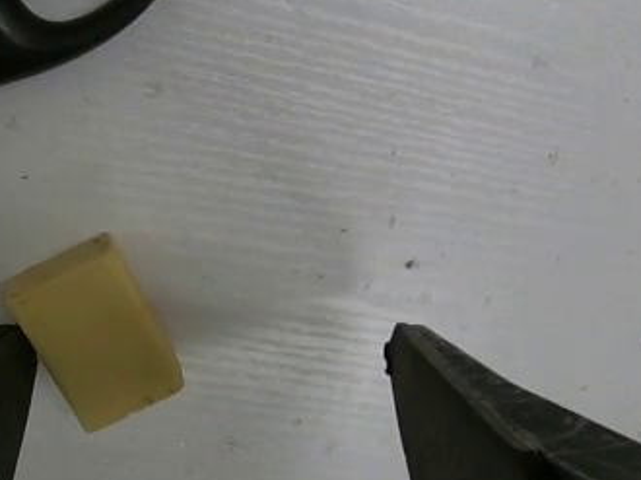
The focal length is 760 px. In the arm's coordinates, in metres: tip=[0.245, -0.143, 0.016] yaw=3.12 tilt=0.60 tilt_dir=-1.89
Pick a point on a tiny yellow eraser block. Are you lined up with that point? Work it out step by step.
Tiny yellow eraser block: at (92, 327)
Where the gripper would land, going straight down: (201, 320)
Error right in the image: about -0.022 m
Error up in the image: about 0.004 m
Image right, in the arm's axes = (cos(yaw), sin(yaw)) = (cos(3.12), sin(3.12)) = (-1.000, 0.022)
Image up, in the arm's axes = (-sin(yaw), cos(yaw)) = (-0.022, -1.000)
Move = error right * image right + error up * image up = -0.022 * (-1.000, 0.022) + 0.004 * (-0.022, -1.000) = (0.022, -0.004) m
Goal = tip + move = (0.245, -0.143) + (0.022, -0.004) = (0.267, -0.147) m
Length of the move = sqrt(0.022^2 + (-0.004)^2) = 0.022 m
Lined up (within 0.02 m)? 0.022 >= 0.02, so no
